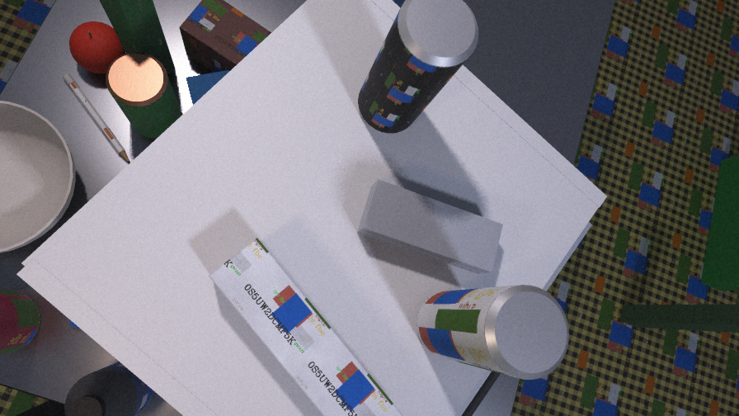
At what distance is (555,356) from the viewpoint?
11.37 inches

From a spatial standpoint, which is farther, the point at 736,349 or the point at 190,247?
the point at 736,349

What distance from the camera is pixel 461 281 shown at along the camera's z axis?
42.7cm

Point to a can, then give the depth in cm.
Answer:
(143,92), 57.4 cm

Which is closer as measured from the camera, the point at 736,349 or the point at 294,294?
the point at 294,294

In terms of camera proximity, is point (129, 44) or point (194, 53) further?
point (194, 53)

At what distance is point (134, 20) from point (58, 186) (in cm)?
24.0

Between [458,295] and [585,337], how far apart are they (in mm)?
1595

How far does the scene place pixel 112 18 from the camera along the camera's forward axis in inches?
22.83

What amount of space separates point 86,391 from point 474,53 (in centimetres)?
69.9

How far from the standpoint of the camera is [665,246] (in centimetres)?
188.4

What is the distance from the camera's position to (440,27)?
0.313 meters

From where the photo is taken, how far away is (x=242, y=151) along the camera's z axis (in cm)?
40.7

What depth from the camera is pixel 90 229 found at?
372 mm

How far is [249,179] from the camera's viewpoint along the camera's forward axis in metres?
0.404

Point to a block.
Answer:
(430, 228)

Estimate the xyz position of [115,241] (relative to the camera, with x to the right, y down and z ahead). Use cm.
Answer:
(-18.7, 2.5, 37.4)

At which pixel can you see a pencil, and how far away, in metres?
(96, 116), 0.667 metres

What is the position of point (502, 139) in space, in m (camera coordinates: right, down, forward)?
(0.121, -0.062, 0.460)

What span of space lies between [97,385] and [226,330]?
21.9cm
